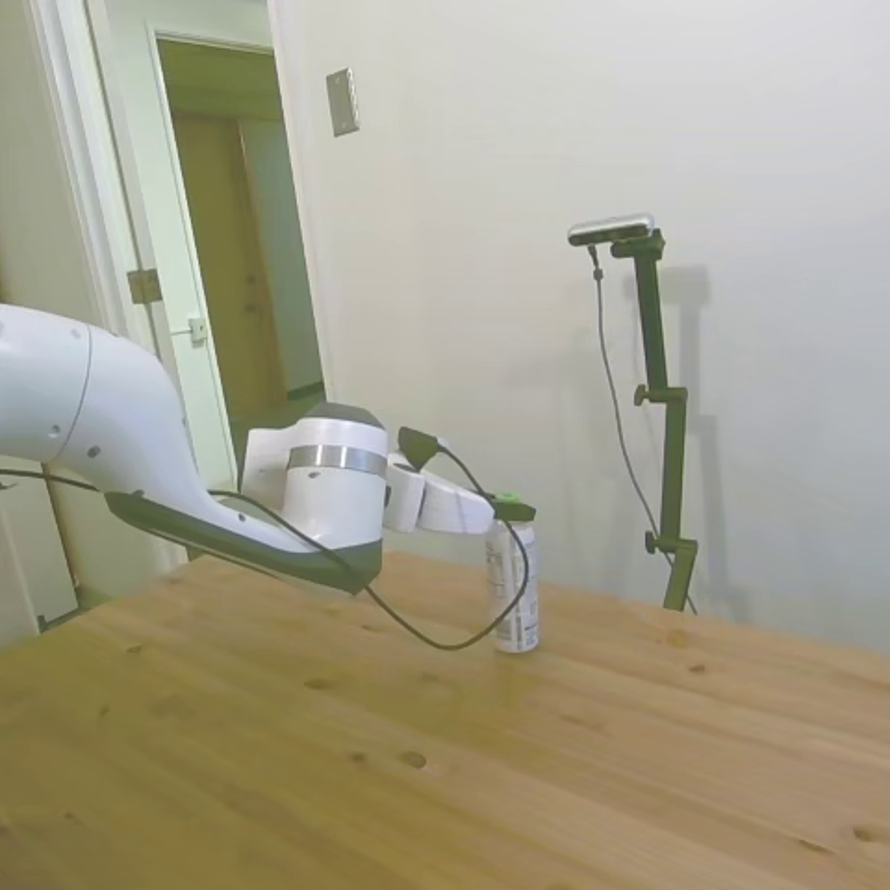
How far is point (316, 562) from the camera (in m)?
0.633
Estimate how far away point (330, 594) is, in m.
0.657
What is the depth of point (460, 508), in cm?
74.2
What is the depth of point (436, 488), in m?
0.739
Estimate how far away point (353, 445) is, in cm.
66.6
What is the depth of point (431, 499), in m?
0.740
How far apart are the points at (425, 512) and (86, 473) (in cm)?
33.7
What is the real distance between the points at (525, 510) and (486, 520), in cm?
12.2
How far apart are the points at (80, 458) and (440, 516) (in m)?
0.358
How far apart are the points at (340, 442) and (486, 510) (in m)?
0.183
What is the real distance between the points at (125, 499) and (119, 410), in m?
0.075
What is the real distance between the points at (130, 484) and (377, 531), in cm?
23.4
